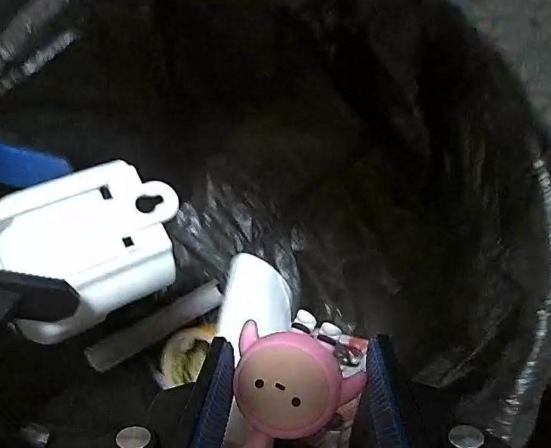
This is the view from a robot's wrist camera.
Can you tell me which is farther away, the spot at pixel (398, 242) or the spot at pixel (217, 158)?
the spot at pixel (217, 158)
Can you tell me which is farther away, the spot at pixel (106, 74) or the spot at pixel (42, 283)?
the spot at pixel (106, 74)
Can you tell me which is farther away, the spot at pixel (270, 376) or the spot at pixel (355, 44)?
the spot at pixel (355, 44)
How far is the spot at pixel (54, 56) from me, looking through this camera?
6.7 inches
